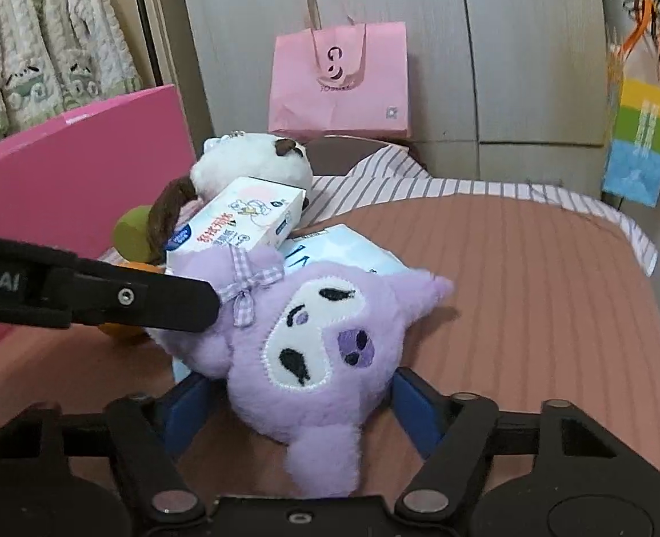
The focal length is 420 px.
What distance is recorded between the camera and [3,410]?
164 millimetres

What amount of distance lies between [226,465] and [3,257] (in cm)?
10.6

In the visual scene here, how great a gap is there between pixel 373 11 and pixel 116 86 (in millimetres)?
749

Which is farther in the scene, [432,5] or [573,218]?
[432,5]

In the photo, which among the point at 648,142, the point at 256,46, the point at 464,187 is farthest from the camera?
the point at 256,46

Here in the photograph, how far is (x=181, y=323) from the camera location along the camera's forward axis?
0.395ft

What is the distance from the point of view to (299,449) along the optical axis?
12.1 centimetres

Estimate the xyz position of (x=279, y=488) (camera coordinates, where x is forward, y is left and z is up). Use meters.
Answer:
(0.126, 0.016, -0.071)

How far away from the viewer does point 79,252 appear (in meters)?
0.288

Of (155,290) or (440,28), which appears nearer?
(155,290)

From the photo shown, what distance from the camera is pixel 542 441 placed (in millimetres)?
71

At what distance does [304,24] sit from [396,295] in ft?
3.155

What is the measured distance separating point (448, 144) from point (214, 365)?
3.207 ft

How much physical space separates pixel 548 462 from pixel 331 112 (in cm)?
88.8

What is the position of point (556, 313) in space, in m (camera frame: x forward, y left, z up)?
(0.192, -0.114, -0.021)

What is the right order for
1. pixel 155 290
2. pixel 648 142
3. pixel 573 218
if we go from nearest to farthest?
pixel 155 290, pixel 573 218, pixel 648 142

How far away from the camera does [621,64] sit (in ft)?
1.605

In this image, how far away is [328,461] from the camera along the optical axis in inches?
4.63

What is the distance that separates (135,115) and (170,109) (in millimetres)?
47

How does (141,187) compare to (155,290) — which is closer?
(155,290)

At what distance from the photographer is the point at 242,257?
0.485ft

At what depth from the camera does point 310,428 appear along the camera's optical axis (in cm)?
12.4

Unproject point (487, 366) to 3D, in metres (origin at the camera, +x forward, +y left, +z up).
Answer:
(0.169, -0.067, -0.041)
